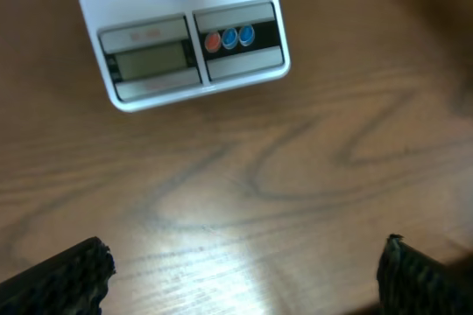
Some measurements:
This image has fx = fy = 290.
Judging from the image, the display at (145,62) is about 52 millimeters long.
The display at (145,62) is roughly 20 millimeters across.
